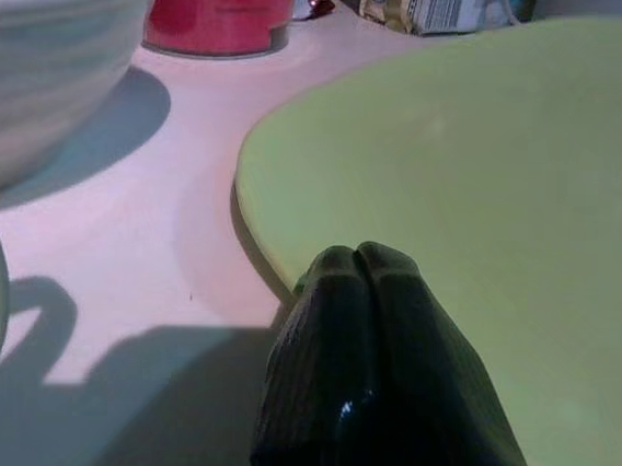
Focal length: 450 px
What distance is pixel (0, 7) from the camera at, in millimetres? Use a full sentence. The camera sees pixel (0, 7) at a depth of 89 millimetres.
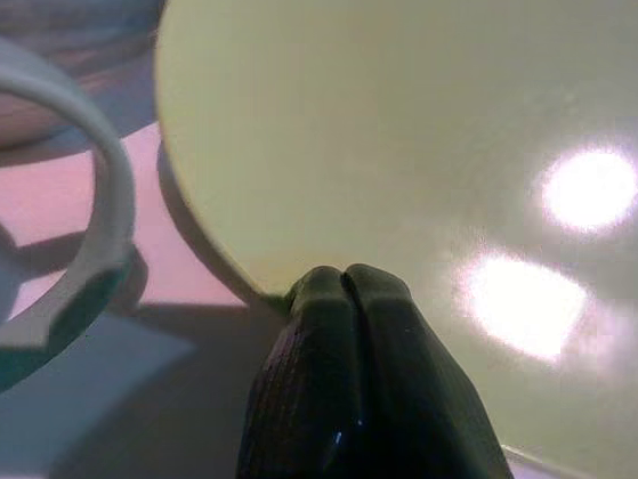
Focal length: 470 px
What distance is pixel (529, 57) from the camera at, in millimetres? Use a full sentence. The camera sees pixel (529, 57) at a depth of 123 millimetres.
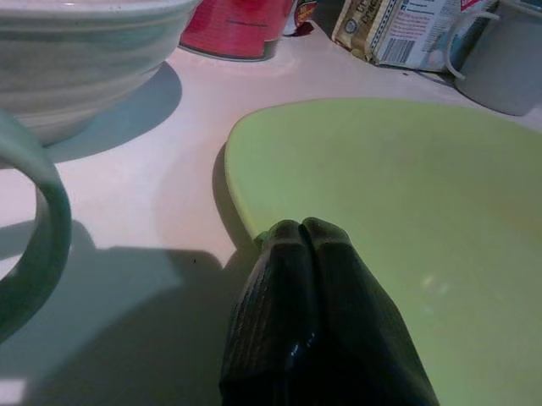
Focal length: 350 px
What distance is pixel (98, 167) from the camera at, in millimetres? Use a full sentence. The camera sees pixel (98, 167) at a depth of 139 millimetres.
